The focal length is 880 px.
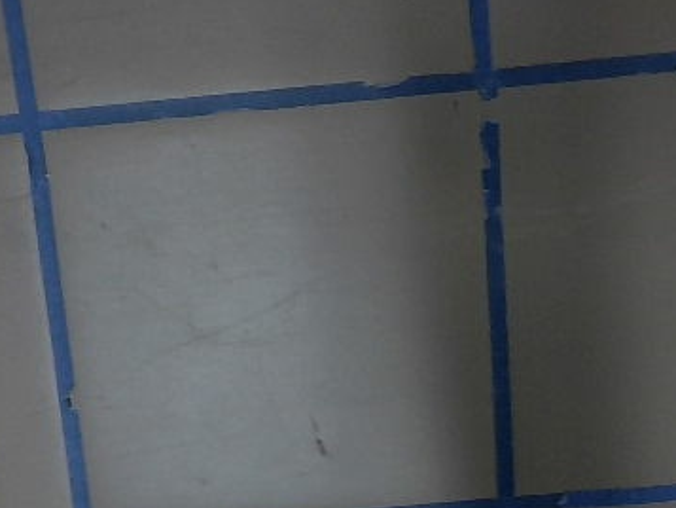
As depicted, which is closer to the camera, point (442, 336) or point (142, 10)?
point (142, 10)

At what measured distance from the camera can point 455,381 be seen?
48.9 centimetres

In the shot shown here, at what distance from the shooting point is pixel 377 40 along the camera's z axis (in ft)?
1.497

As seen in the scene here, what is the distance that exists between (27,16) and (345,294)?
0.725 ft

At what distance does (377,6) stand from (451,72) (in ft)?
0.168

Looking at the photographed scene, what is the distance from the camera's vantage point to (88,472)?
0.500m

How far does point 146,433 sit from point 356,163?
0.629ft

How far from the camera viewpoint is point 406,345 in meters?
0.486

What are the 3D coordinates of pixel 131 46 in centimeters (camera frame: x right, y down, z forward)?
(-10.7, -10.8, 45.8)

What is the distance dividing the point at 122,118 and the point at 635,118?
0.889ft

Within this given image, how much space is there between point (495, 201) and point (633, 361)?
11.9cm

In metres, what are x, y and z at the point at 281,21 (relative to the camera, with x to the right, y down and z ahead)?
(-0.029, -0.120, 0.455)

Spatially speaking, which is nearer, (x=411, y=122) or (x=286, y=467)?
(x=411, y=122)

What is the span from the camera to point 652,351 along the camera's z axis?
19.11 inches

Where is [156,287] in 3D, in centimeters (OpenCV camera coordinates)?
(-9.9, 1.8, 48.1)

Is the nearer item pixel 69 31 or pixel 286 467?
pixel 69 31

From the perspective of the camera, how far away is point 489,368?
1.600ft

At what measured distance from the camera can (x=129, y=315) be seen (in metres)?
0.484

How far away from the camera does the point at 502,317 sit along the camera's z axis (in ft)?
1.583

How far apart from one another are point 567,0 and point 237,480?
1.039ft

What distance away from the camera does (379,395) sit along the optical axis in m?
0.491
